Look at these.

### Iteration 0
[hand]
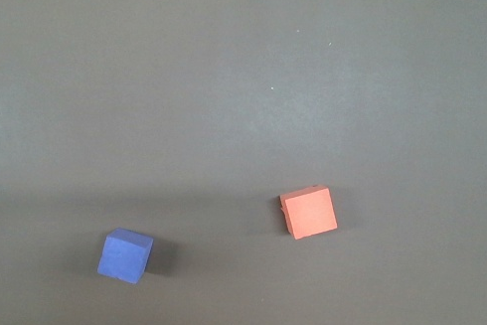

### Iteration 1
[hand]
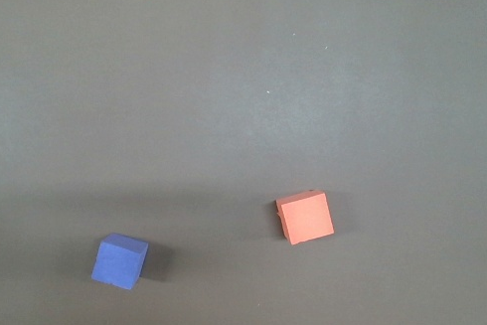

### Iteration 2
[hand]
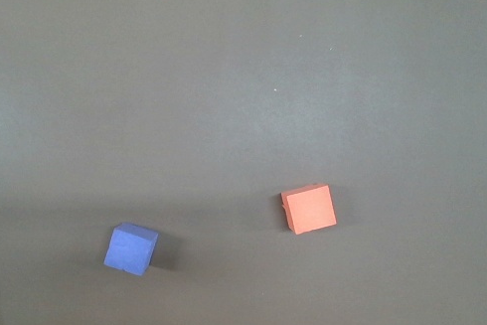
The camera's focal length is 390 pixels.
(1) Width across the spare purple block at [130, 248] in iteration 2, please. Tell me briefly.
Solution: The breadth of the spare purple block at [130, 248] in iteration 2 is about 68 mm.
